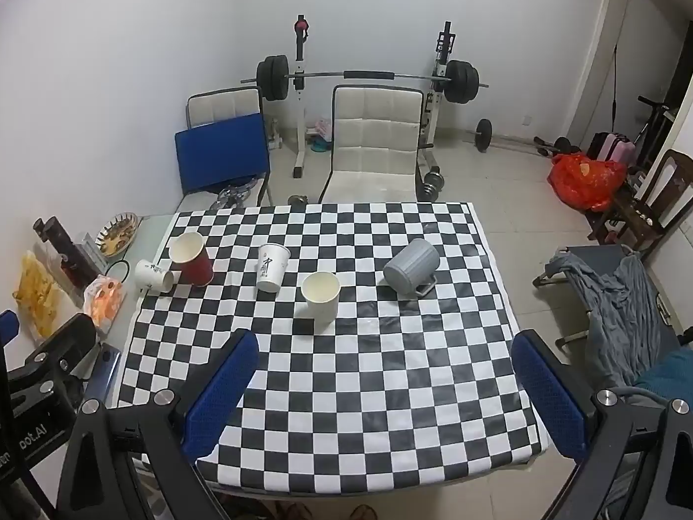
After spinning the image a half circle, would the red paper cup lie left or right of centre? right
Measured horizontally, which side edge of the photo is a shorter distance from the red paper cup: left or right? left
